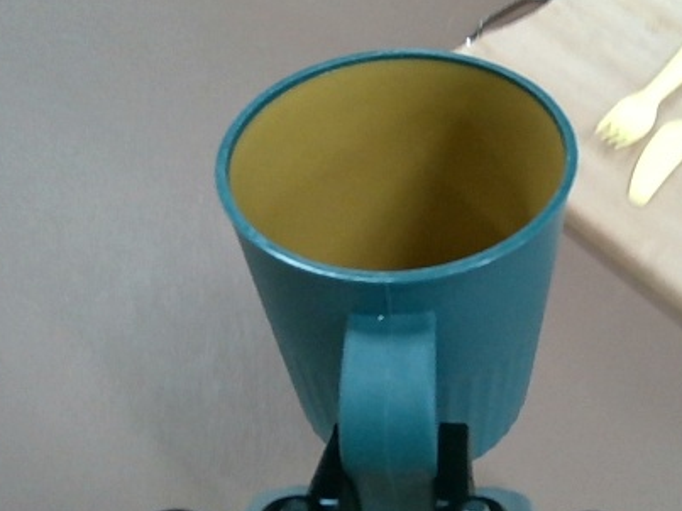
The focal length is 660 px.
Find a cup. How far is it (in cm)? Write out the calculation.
Location: (395, 181)
Endpoints: (354, 54), (501, 436)
Size in pixels = sqrt((501 - 354)**2 + (436 - 54)**2) = 409 px
Real size ~ 11.4 cm
Depth = focal length * real size / size in pixels = 660 * 11.4 / 409 = 18.4 cm
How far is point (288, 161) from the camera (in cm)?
17.3
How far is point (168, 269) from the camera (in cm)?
34.1
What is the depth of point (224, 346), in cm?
31.8
